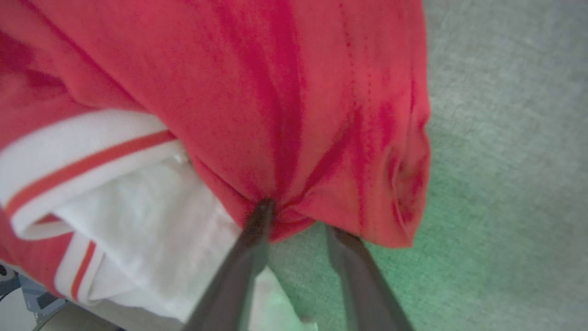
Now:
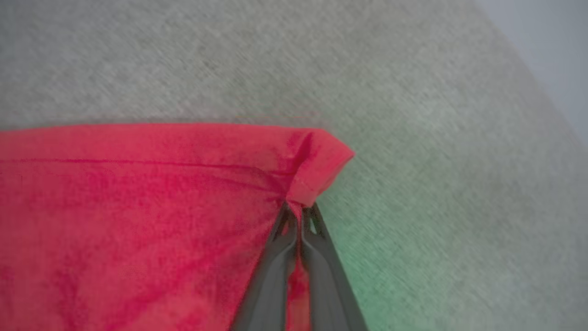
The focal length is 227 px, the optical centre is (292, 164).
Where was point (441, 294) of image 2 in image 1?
out of view
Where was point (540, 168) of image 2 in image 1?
out of view
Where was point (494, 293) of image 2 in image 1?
out of view
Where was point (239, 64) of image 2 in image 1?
out of view
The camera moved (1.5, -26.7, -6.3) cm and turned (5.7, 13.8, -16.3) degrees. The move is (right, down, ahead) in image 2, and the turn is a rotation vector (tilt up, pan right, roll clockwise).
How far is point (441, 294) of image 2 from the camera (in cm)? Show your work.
Same point in image 1: out of view, so can't triangulate
Depth ≈ 11.0 cm
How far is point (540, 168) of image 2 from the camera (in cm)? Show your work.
Same point in image 1: out of view, so can't triangulate
Depth ≈ 12.1 cm
